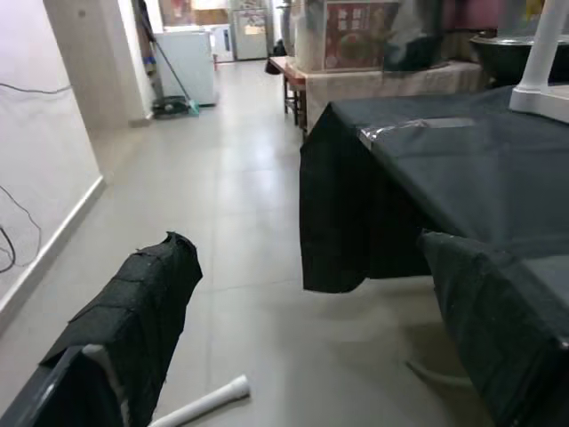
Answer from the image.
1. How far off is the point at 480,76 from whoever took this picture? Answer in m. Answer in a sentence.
From where the picture was taken, the point at 480,76 is about 1.114 m away.
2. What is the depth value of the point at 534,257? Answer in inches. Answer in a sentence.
The point at 534,257 appears at a camera distance of 11.0 in.
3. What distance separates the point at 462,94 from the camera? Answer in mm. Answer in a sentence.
The point at 462,94 appears at a camera distance of 783 mm.
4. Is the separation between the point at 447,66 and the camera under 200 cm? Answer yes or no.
yes
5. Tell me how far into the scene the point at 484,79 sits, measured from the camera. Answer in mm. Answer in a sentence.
The point at 484,79 is at a depth of 1121 mm.
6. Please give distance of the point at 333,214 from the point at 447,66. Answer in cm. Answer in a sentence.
The direct distance between the point at 333,214 and the point at 447,66 works out to 66.1 cm.
